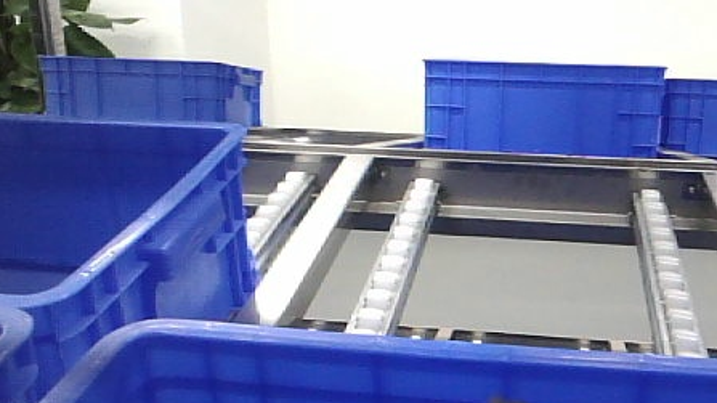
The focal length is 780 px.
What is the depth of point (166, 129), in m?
0.707
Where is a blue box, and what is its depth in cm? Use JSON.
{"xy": [714, 118], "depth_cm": 153.7}
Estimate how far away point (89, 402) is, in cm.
37.9
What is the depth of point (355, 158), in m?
1.012
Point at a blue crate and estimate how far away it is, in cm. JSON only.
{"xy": [486, 108], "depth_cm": 130.8}
